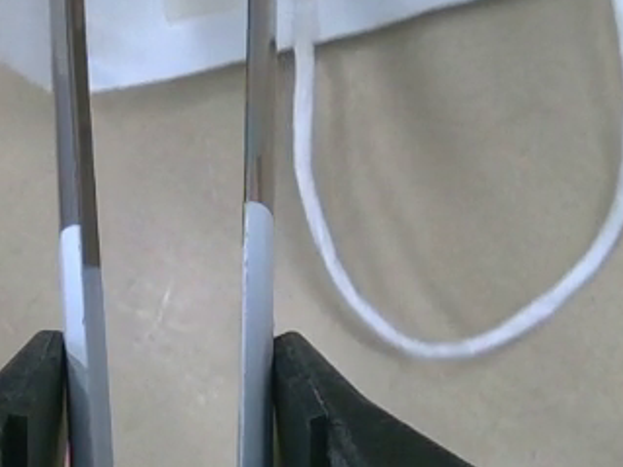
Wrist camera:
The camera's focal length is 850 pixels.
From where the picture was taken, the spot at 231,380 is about 246 millimetres away.
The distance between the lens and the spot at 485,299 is 228 millimetres.
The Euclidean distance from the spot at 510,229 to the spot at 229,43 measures 91 millimetres.
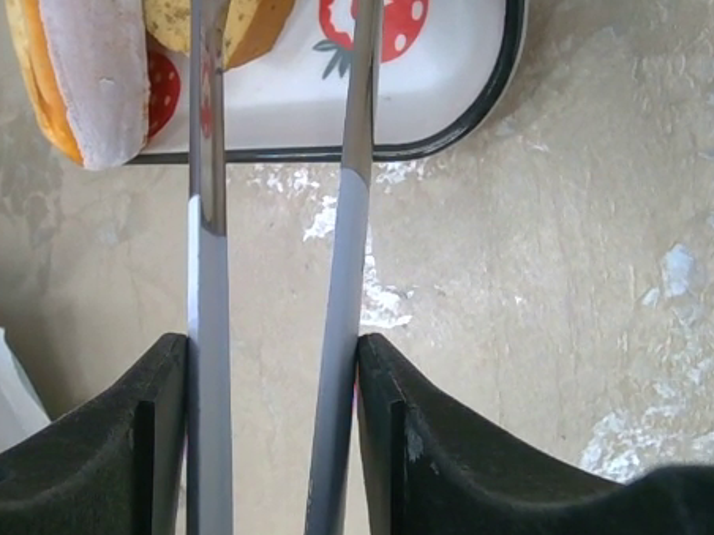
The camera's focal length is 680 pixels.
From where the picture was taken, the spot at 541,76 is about 225 millimetres away.
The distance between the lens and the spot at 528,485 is 72 millimetres.
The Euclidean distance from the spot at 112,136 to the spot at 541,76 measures 172 millimetres.
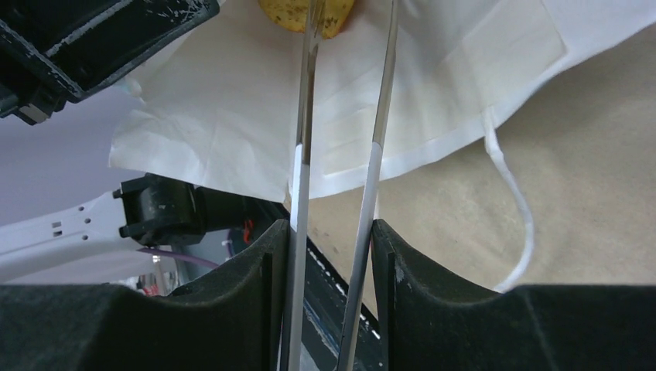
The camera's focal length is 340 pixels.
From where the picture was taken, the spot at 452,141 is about 191 millimetres away.
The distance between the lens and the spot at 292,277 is 127 millimetres.
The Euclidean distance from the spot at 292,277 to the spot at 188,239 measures 324 millimetres.
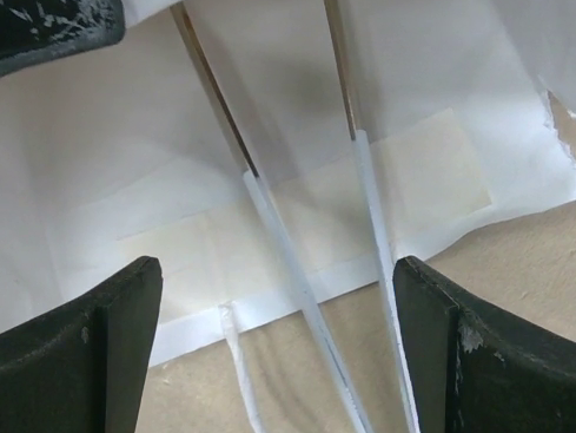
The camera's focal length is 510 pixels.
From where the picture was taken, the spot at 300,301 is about 218 millimetres away.
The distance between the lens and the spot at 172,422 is 226 millimetres.
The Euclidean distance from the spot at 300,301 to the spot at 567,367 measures 151 millimetres.
